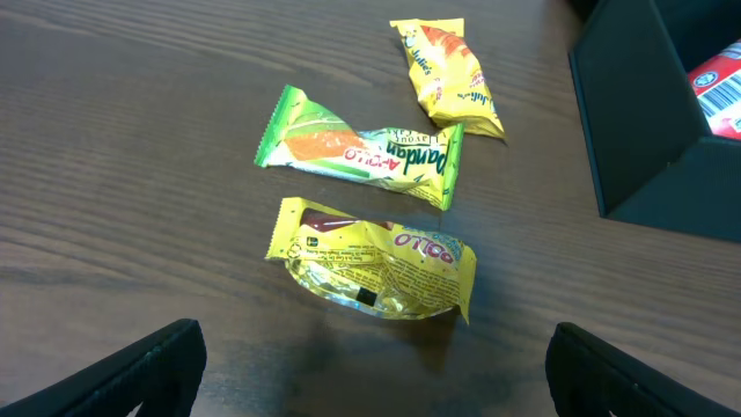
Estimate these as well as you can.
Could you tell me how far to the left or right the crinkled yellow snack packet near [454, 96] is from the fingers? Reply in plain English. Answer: 5.5 centimeters right to line up with the crinkled yellow snack packet near [454, 96].
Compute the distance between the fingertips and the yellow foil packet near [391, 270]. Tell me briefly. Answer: My estimate: 9.0 centimeters.
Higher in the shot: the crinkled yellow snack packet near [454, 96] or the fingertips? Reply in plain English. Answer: In the shot, the crinkled yellow snack packet near [454, 96] appears higher than the fingertips.
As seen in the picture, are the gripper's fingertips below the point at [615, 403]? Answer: No.
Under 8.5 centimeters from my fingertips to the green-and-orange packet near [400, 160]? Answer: No.
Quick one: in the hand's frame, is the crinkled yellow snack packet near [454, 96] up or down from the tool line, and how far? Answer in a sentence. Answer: The up/down move of the end effector in its own frame that lines it up with the crinkled yellow snack packet near [454, 96] is 2.8 centimeters up.
